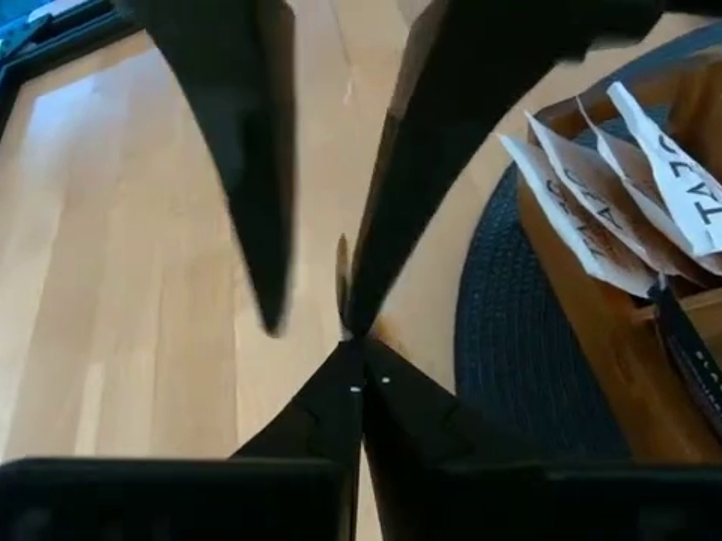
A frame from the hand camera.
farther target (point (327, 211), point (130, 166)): point (130, 166)
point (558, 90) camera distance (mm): 278
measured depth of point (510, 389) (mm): 201
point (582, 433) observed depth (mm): 186
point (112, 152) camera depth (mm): 370
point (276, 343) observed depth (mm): 241
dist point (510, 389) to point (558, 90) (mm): 173
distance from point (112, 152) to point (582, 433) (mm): 368
